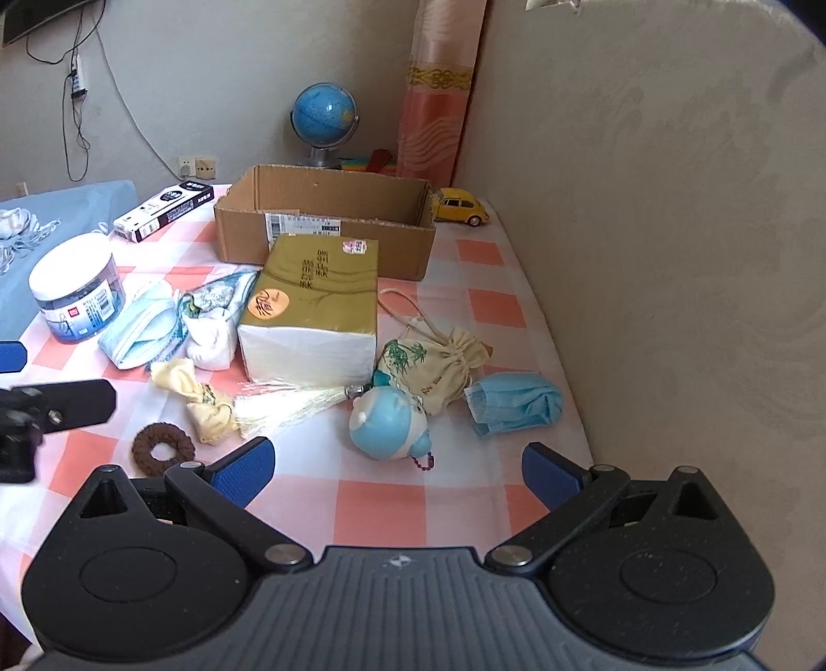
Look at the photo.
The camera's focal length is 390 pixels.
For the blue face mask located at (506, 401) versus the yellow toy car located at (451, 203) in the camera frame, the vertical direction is down.
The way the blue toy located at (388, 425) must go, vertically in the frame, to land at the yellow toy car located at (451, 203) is up.
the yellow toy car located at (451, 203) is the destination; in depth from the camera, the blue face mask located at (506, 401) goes farther
